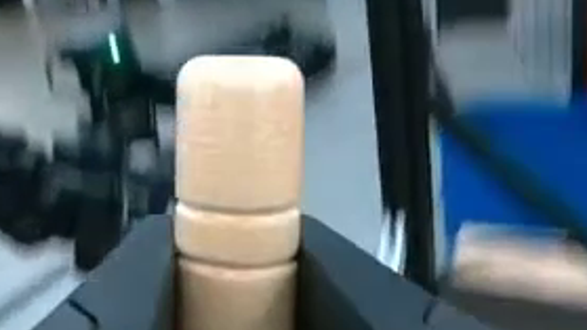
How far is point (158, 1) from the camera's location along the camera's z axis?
5809 mm

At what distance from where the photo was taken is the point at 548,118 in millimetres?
2484

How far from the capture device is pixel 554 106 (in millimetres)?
2478

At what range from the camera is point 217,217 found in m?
0.091

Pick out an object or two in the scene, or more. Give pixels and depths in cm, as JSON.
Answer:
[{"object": "wooden handle", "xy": [236, 267], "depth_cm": 9.1}]

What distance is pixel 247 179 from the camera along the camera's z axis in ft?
0.294

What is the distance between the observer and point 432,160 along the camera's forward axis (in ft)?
2.055

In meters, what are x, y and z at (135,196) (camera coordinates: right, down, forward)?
(-0.145, 0.029, 0.606)

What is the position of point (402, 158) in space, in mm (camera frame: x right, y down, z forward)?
(91, -7, 624)

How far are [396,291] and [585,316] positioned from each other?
62.2 centimetres

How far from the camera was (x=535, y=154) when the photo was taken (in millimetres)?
2212

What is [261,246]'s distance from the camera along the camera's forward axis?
90 mm

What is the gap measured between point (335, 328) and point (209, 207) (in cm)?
2.3
